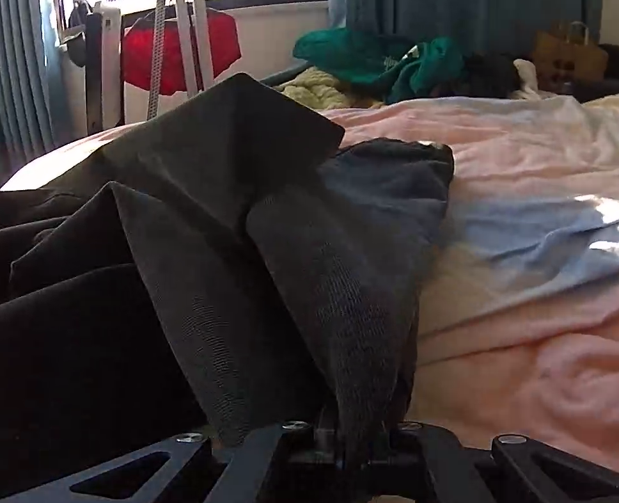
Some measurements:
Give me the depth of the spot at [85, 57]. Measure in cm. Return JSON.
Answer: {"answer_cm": 94.2}
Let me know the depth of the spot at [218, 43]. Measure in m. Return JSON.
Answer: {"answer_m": 1.362}
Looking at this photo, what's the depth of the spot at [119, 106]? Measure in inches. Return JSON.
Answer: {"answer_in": 50.1}
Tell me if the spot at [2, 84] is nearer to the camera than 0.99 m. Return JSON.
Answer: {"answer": false}
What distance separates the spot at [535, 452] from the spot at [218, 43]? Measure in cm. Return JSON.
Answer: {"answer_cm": 148.8}
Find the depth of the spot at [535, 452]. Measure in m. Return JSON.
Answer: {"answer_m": 0.082}
